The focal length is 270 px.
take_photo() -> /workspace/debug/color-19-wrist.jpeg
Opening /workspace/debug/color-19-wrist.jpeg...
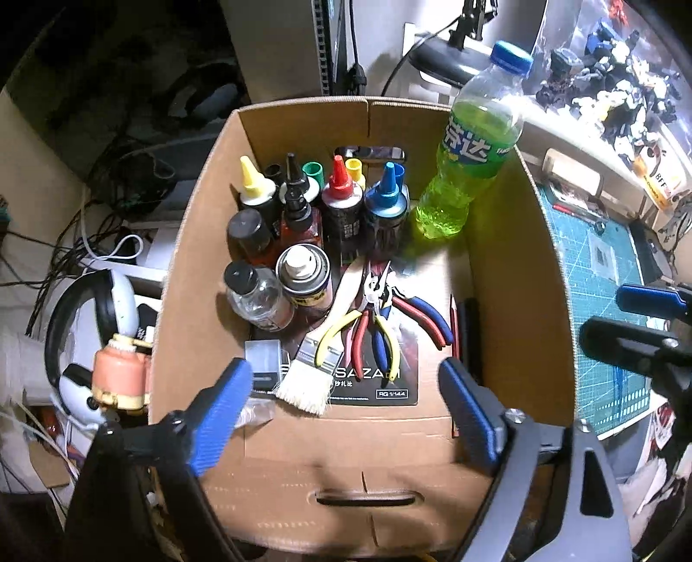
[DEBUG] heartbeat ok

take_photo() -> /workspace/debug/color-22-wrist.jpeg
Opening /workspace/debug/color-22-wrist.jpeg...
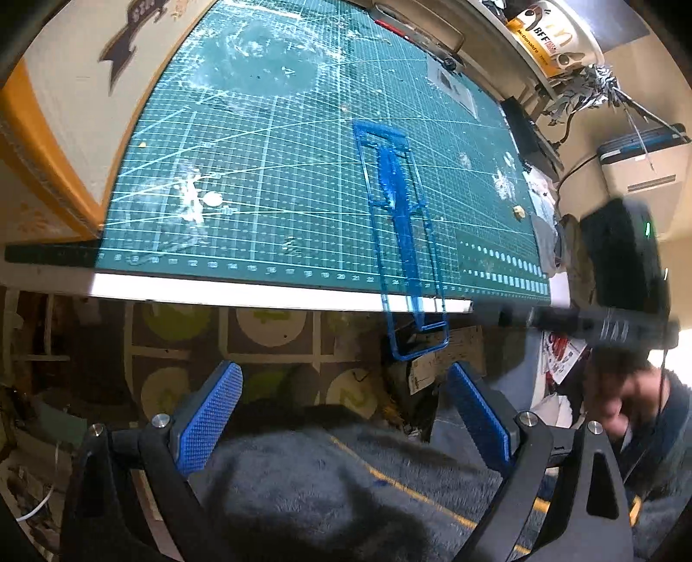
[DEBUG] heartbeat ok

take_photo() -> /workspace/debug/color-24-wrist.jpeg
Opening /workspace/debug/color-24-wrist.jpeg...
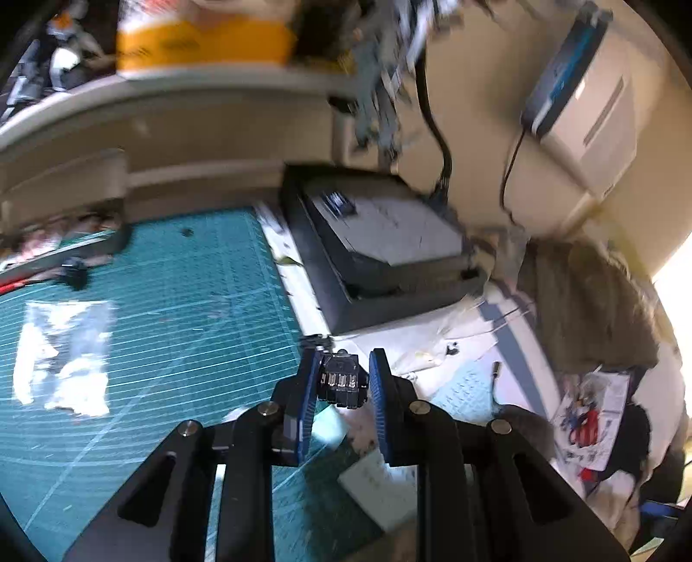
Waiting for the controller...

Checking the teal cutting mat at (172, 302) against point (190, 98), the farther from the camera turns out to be point (190, 98).
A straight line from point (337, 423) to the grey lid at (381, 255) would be 109mm long.
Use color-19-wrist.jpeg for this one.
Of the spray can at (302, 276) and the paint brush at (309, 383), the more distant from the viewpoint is the paint brush.
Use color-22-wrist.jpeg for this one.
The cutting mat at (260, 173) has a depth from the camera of 135mm.
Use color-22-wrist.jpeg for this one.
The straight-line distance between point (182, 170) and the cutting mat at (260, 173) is 45mm.
